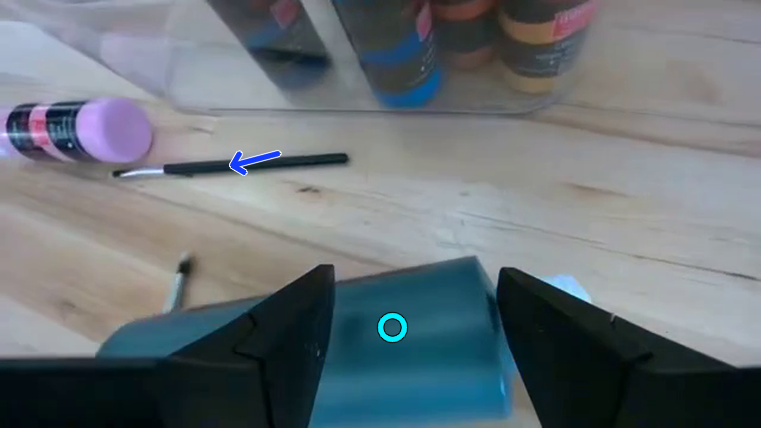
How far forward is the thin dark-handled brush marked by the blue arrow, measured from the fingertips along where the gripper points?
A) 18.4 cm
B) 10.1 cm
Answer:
B
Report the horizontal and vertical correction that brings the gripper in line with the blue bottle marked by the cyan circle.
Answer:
Left: 0.7 cm; down: 1.0 cm.
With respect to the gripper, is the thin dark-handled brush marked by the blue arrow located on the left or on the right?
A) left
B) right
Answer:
A
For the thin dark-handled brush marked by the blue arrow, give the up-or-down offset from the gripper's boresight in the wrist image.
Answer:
Up: 0.9 cm.
